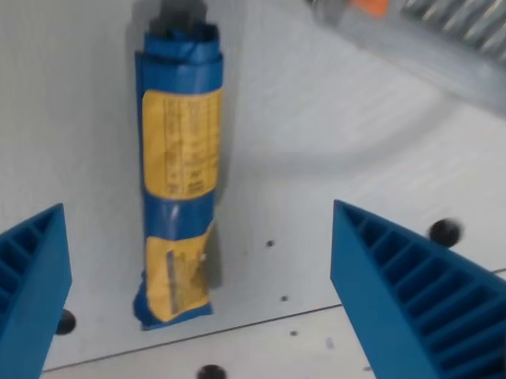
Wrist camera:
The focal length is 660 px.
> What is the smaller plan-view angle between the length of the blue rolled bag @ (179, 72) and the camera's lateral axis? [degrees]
86°
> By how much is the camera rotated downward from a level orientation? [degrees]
63°
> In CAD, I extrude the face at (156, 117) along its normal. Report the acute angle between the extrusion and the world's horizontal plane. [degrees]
51°
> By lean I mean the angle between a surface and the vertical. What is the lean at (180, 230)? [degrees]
86°
